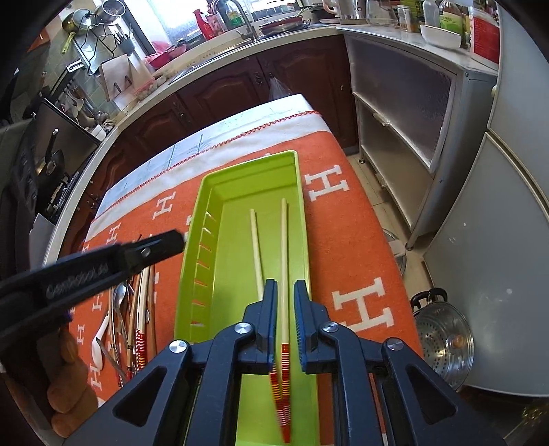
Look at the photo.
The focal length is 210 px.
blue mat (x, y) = Blue mat not visible
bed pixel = Can't see any bed
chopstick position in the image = 284,257
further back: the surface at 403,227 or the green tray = surface at 403,227
